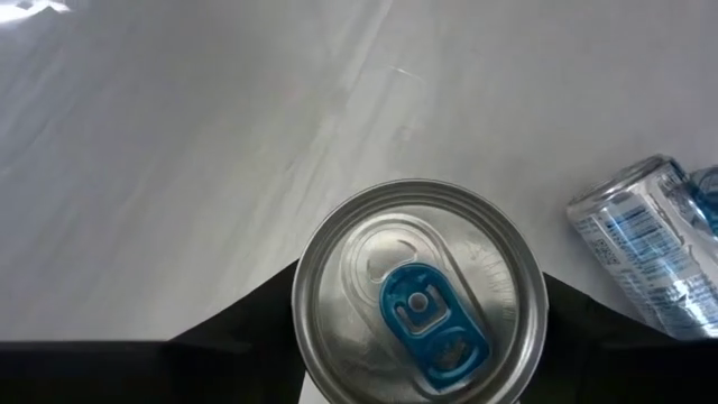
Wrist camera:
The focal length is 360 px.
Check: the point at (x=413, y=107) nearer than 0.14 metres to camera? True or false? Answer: False
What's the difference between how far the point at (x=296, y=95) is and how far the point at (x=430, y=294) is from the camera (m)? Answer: 0.156 metres
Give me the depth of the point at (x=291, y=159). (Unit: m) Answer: 0.220 metres
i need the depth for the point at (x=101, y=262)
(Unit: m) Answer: 0.212 metres
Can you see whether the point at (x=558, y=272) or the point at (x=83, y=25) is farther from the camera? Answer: The point at (x=83, y=25)
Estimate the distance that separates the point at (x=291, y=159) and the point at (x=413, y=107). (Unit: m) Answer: 0.082 metres
